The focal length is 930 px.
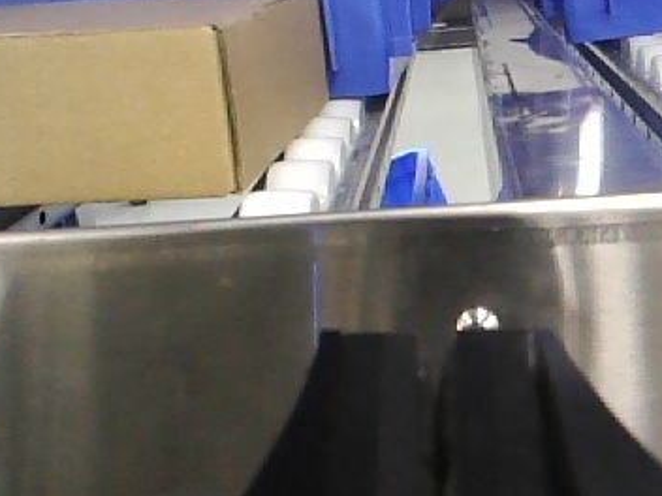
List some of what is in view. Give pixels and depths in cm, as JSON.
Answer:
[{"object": "tan cardboard box", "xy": [61, 94], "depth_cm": 29.3}]

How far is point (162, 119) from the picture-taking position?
291 millimetres

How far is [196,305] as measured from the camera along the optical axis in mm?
207

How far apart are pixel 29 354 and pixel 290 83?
7.02 inches

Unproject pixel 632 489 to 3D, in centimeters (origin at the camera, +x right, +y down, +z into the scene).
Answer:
(2.5, 2.0, 7.9)

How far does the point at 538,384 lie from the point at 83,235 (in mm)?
126

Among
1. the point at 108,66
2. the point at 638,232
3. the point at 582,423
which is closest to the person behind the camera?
the point at 582,423

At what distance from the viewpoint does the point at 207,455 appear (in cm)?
21.4

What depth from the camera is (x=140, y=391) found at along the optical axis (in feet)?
0.697

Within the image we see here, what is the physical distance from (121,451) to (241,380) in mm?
31

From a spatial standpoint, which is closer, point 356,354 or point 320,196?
point 356,354

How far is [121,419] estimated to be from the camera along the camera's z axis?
0.702 ft

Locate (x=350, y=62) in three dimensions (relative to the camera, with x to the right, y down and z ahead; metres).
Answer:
(0.009, -0.087, 0.432)

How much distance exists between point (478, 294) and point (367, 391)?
0.347 ft

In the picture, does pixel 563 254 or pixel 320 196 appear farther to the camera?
pixel 320 196

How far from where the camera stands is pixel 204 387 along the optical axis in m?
0.211

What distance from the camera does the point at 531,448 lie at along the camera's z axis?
90mm

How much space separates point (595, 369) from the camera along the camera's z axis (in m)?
0.199
